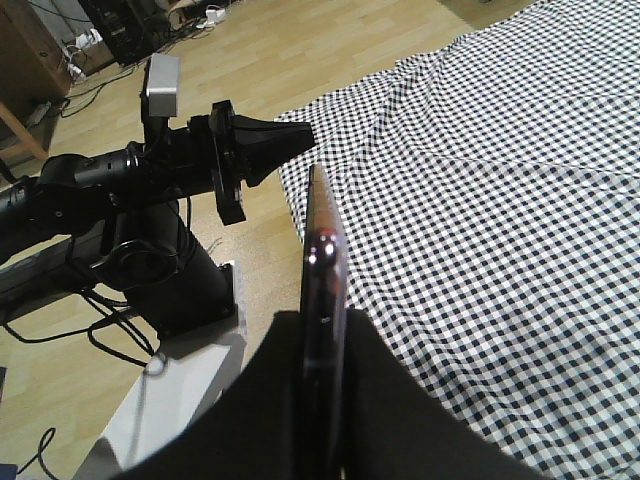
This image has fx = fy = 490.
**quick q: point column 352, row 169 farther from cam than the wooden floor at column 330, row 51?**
no

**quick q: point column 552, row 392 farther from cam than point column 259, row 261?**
no

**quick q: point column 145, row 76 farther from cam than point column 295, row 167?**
no

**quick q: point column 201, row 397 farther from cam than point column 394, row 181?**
no

